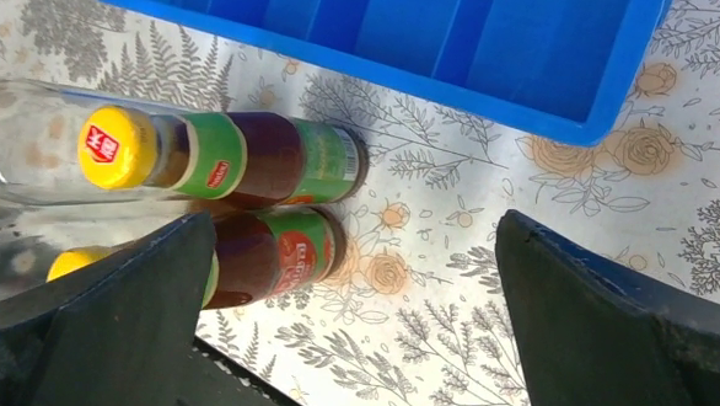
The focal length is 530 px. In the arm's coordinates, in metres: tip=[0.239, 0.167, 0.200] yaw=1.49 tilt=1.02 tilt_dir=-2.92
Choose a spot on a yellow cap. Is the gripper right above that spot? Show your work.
Yellow cap: pixel (117, 135)
Where the gripper would land: (497, 201)
Offset right in the image ≈ -0.102 m
Offset up in the image ≈ 0.029 m
Image right, in the arm's axes = (cos(yaw), sin(yaw)) = (cos(1.49), sin(1.49)) = (0.081, 0.997)
Image up, in the arm's axes = (-sin(yaw), cos(yaw)) = (-0.997, 0.081)
Move = offset right * image right + offset up * image up = -0.102 * (0.081, 0.997) + 0.029 * (-0.997, 0.081) = (-0.037, -0.099) m
Target = tip + move = (0.239, 0.167) + (-0.037, -0.099) = (0.202, 0.068) m
Length of the move = sqrt((-0.037)^2 + (-0.099)^2) = 0.106 m
Lined up (within 0.02 m)? 0.106 >= 0.02, so no
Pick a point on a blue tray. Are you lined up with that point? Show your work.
Blue tray: pixel (489, 4)
Where the gripper would land: (497, 201)
Offset right in the image ≈ 0.000 m
Offset up in the image ≈ 0.119 m
Image right, in the arm's axes = (cos(yaw), sin(yaw)) = (cos(1.49), sin(1.49)) = (0.081, 0.997)
Image up, in the arm's axes = (-sin(yaw), cos(yaw)) = (-0.997, 0.081)
Move = offset right * image right + offset up * image up = 0.000 * (0.081, 0.997) + 0.119 * (-0.997, 0.081) = (-0.119, 0.010) m
Target = tip + move = (0.239, 0.167) + (-0.119, 0.010) = (0.120, 0.177) m
Length of the move = sqrt((-0.119)^2 + 0.010^2) = 0.119 m
Lined up (within 0.02 m)? 0.119 >= 0.02, so no
